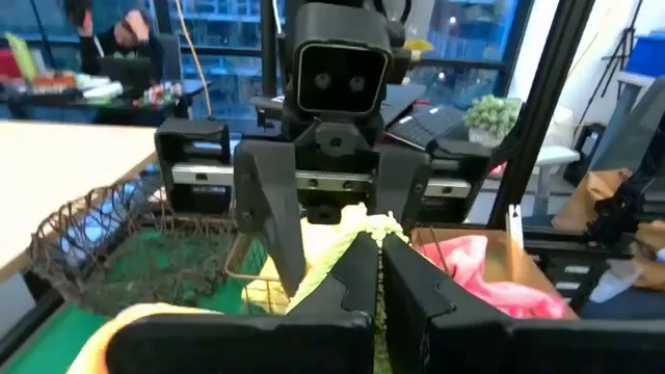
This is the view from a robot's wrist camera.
Which is the closer of the two, the point at x=38, y=85 or the point at x=542, y=23?
The point at x=38, y=85.

What's the front-to-back distance from the point at x=363, y=202 to the point at x=244, y=34, relative to the camera?
Around 283 centimeters.

Does the gap between the lens and the point at x=198, y=214 exceed 50 centimeters?
Nope.

Camera distance of the point at x=135, y=189?
Around 66 centimeters.

In the actual world, the point at x=494, y=70 is how far from the point at x=135, y=189?
Around 328 centimeters.

the depth at the point at x=494, y=70?
Around 311 centimeters.

Estimate the real-world distance between the point at x=38, y=85 and the point at x=363, y=202.
Around 240 centimeters.

